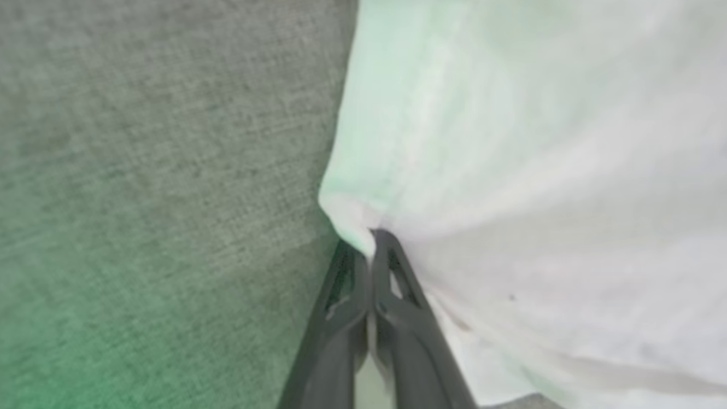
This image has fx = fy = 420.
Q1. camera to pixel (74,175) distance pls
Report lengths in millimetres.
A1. 73 millimetres

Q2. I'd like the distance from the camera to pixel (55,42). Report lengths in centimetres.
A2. 6.7 centimetres

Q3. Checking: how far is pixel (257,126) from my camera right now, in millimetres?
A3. 78 millimetres

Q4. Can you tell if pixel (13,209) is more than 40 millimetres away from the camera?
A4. yes

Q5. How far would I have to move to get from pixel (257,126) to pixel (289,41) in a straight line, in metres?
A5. 0.017 metres

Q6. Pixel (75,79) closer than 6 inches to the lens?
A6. yes

